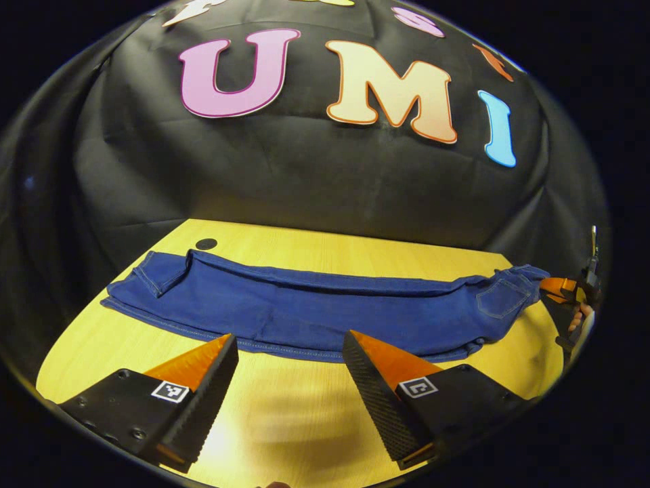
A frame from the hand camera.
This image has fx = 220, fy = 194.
1. How far is the surface at x=147, y=297 from where the picture was taken?
0.285 m
2. Which is the closer of the two, the surface at x=175, y=172 or the surface at x=212, y=255?
The surface at x=212, y=255
3. Who's closer to the camera, the surface at x=179, y=333 or the surface at x=243, y=306?
The surface at x=179, y=333
4. How far is the surface at x=156, y=202 located from the surface at x=175, y=172?
0.133 m
5. Find the depth of the surface at x=421, y=254.
0.540 m
6. Estimate the real-world distance between the surface at x=243, y=306 and the surface at x=147, y=297.
0.190 m
7. Give the depth of the surface at x=156, y=202 relative to the camera.
0.497 m
8. Say how far the surface at x=421, y=254 is from the surface at x=179, y=333.
0.569 m
